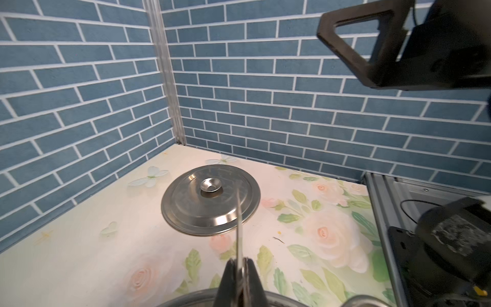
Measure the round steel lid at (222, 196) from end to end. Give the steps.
Physical span ≈ 25.1 cm
Edges: (161, 210), (259, 189)
Span in the image = √((259 − 161)² + (210 − 189)²) = 100 px
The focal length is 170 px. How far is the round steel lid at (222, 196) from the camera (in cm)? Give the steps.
Distance = focal length × physical span ÷ span in the image = 170 × 25.1 ÷ 100 = 42.7 cm
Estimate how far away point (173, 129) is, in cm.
71.8
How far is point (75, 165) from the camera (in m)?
0.44
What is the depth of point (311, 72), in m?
0.46
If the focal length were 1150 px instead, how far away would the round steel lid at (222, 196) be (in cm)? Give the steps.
Distance = focal length × physical span ÷ span in the image = 1150 × 25.1 ÷ 100 = 288.6 cm
